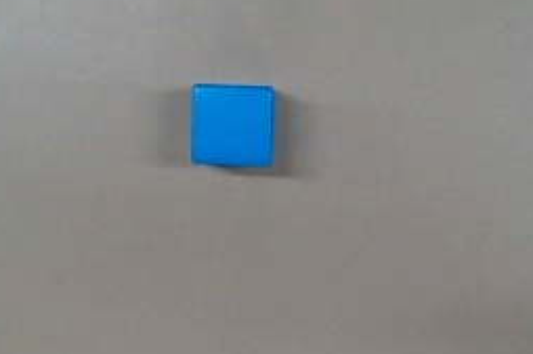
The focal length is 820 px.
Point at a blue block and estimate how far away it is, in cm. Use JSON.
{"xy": [229, 114], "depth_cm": 50.1}
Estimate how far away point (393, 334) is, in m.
0.568
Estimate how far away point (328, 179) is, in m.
0.552
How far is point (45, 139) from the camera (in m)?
0.558
